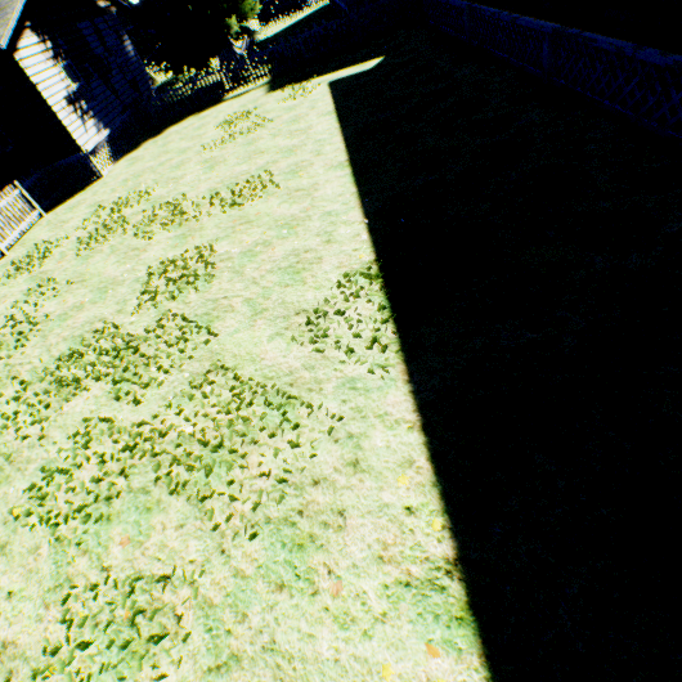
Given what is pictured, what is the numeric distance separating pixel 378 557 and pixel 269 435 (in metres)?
1.64

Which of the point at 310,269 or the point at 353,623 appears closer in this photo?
the point at 353,623

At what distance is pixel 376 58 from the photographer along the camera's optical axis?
14.3 m

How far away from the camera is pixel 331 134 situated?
10281 millimetres

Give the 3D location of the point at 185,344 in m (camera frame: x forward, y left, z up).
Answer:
(5.93, 2.26, -0.03)

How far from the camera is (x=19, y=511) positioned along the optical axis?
15.5 ft

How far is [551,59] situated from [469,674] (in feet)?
32.3

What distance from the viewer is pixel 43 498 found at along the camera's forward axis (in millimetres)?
4765

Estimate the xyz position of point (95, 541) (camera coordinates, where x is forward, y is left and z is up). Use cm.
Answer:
(419, 248, -201)

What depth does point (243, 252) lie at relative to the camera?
740 cm

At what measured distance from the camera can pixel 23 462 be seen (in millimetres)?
5354

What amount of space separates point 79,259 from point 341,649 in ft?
33.9

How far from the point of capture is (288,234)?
732cm

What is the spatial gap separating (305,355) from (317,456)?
1386 millimetres

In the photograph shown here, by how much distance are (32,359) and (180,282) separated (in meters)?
2.92

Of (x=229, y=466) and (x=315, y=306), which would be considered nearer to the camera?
(x=229, y=466)

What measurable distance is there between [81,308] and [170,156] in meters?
8.52

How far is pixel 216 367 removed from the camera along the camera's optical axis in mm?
5406

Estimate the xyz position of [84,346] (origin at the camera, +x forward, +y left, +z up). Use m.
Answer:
(6.85, 4.35, -0.09)

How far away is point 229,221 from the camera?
854 centimetres

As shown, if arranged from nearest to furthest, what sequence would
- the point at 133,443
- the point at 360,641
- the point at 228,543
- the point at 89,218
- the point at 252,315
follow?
1. the point at 360,641
2. the point at 228,543
3. the point at 133,443
4. the point at 252,315
5. the point at 89,218

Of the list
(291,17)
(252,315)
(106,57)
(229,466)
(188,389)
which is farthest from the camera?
(291,17)

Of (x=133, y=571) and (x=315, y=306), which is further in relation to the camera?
(x=315, y=306)
